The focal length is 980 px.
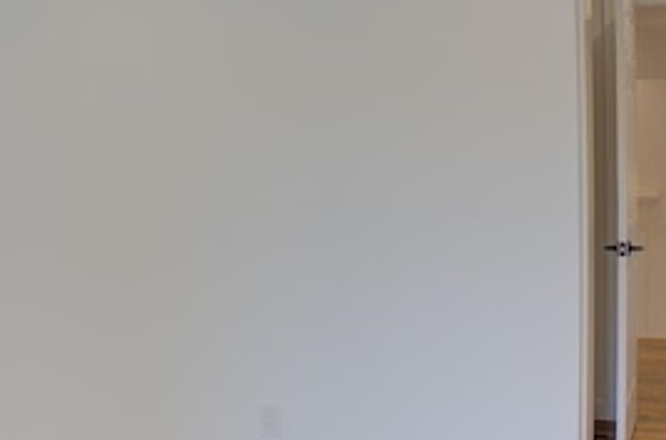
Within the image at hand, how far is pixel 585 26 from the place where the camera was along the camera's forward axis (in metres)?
3.86

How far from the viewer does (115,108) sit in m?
3.89

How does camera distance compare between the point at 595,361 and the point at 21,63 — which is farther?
the point at 595,361

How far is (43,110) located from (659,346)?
185 inches

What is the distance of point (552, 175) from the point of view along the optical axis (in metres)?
3.53

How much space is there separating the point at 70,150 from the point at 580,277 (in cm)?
203

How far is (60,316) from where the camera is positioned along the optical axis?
158 inches

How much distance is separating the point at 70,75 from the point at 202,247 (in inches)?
35.5

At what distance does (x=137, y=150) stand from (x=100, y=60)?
40 centimetres

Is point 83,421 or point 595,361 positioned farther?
point 595,361

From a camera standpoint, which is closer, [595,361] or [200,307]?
[200,307]

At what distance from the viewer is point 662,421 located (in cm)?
511

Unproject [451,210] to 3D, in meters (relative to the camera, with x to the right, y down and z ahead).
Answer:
(0.42, -0.04, 3.63)

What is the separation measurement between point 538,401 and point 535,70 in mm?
1168

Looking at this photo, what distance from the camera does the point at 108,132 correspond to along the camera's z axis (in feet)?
12.8

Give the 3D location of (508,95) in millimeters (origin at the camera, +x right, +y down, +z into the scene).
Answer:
(616, -445, 3545)

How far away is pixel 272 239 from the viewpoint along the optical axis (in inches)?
149

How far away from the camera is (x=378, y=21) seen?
3.63 meters

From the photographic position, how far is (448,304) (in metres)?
3.66

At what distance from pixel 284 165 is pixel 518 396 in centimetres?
118

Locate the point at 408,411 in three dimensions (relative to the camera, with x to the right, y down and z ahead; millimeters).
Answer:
(270, 697, 3723)
